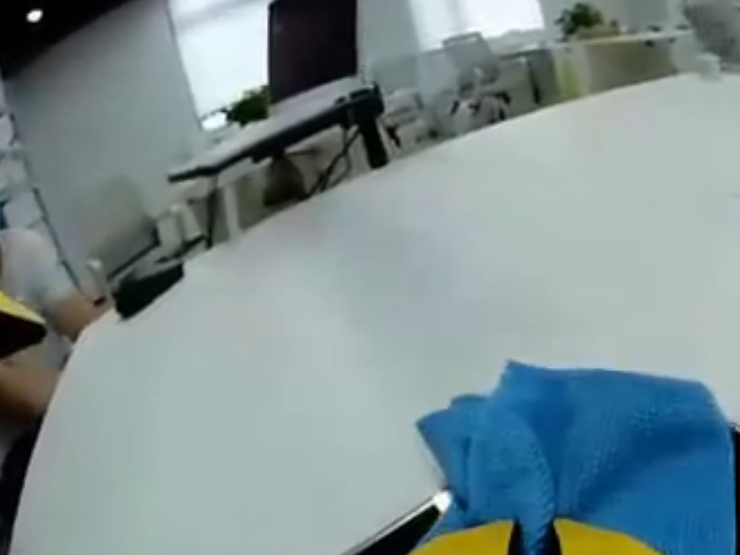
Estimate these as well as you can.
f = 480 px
Q1. checking depth order, the cloth at [597, 455] or the surface at [599, 86] nearer the camera?
A1. the cloth at [597, 455]

Q2. what is distance of the surface at [172, 401] to the camera
(Unit: centimeters)
A2. 29.1 cm

Q3. For the log: distance between the surface at [599, 86] and the cloth at [597, 455] (centimeters)?
A3. 363.5 cm

Q4. Estimate how far the surface at [149, 529] lies from the surface at [172, 401] in the physical scene. (Unit: centimeters)
A4. 10.9 cm

Q5. please estimate depth for the surface at [426, 91]
(Unit: centimeters)
A5. 396.1 cm

